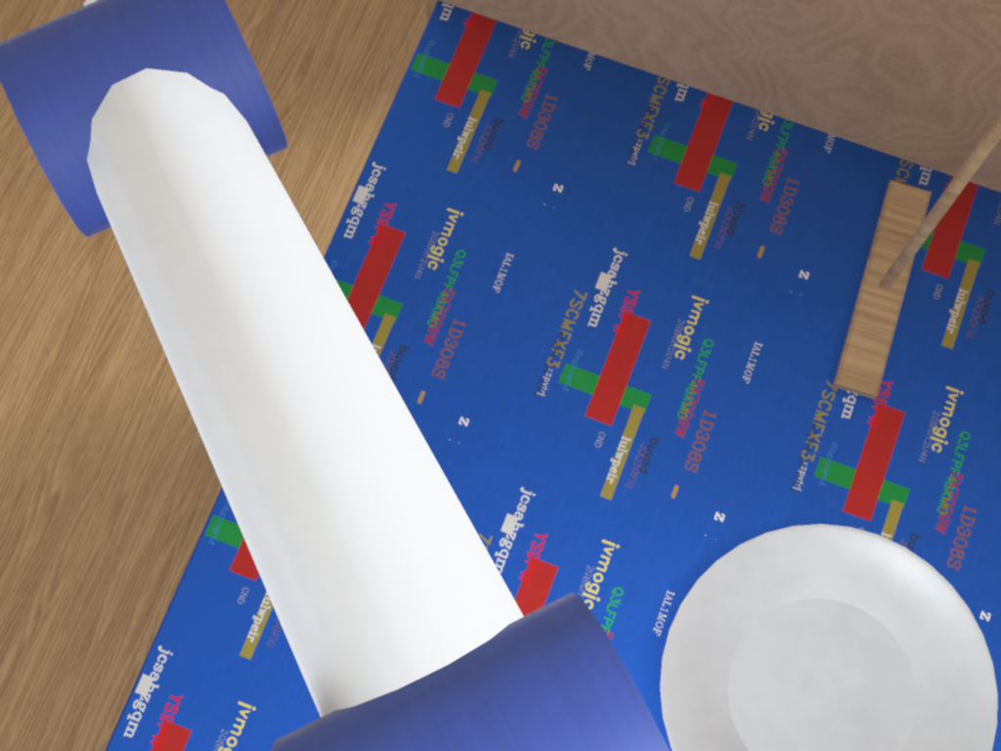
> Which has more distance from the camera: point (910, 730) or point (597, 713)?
Point (910, 730).
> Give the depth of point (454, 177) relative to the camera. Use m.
1.085 m.
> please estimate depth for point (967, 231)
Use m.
1.071 m.
